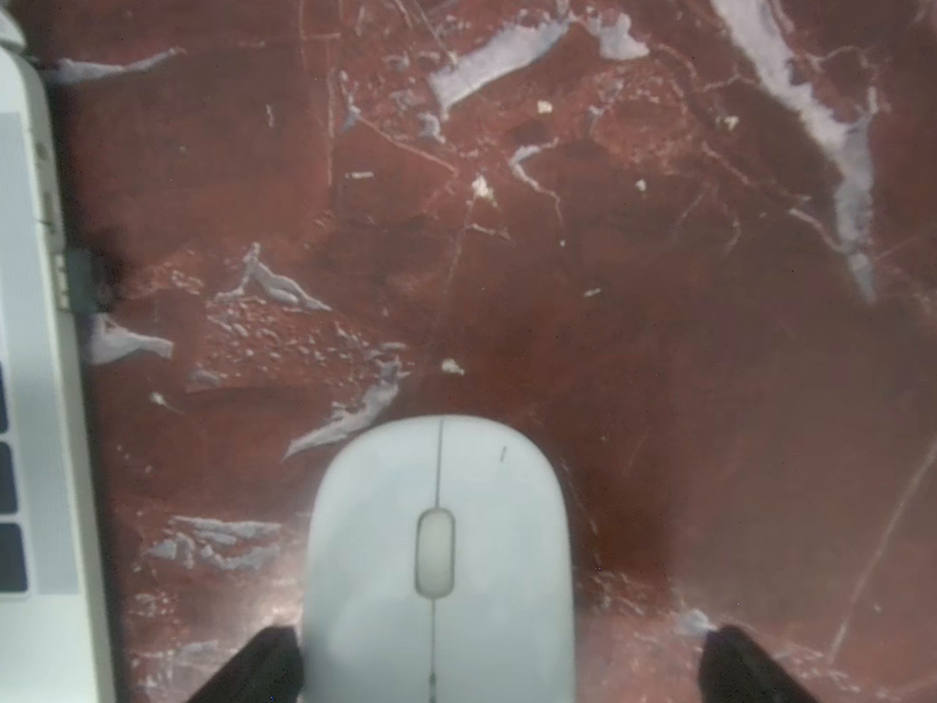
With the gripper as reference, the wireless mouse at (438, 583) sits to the left.
